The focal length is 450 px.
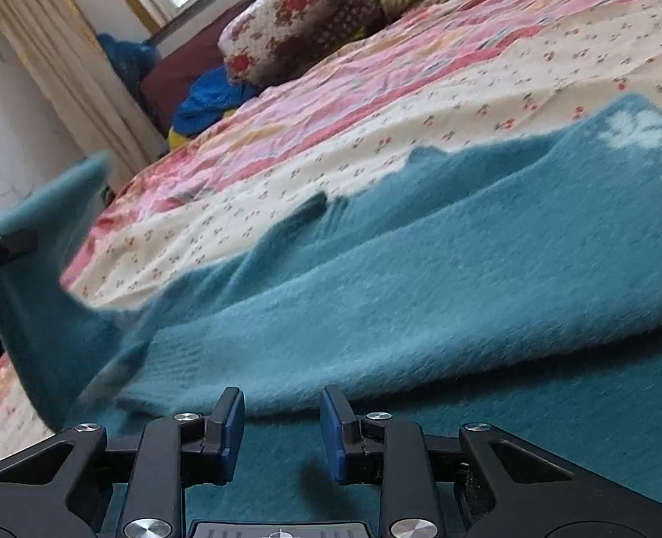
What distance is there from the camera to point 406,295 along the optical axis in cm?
21.9

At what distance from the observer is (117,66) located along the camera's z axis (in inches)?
81.55

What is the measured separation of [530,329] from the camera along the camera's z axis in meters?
0.145

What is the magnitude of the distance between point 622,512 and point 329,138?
0.547m

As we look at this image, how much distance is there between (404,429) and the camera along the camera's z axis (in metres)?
0.091

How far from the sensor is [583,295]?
145mm

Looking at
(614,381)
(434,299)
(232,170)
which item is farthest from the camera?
(232,170)

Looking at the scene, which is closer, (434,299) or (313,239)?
(434,299)

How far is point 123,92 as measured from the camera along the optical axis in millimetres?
2099

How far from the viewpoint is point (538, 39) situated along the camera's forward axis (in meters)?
0.452

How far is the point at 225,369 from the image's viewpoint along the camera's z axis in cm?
25.6

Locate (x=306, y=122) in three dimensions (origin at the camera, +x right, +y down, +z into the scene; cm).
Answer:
(-3.5, -22.1, 66.1)

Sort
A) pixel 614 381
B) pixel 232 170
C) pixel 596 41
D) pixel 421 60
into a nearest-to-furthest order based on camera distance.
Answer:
pixel 614 381, pixel 596 41, pixel 421 60, pixel 232 170

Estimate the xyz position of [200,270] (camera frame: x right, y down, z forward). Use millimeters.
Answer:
(-114, 1, 387)

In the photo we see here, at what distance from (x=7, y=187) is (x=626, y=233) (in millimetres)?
2412

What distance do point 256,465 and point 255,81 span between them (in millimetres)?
1610

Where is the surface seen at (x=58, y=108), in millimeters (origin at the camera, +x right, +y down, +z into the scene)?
(-1444, -891, 2017)

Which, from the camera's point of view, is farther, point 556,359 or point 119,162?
point 119,162

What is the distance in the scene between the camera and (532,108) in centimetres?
33.5

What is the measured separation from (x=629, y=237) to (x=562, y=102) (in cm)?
21.2

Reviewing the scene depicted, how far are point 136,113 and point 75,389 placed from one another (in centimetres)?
225.0

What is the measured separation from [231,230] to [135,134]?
2.032 m
